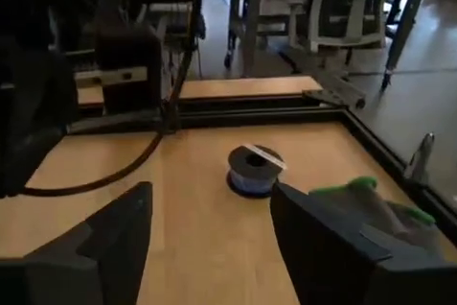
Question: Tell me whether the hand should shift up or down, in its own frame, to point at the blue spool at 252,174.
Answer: Down

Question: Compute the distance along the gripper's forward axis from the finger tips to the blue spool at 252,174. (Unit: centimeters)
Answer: About 23.7 centimeters

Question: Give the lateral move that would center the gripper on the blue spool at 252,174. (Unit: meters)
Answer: 0.071 meters right

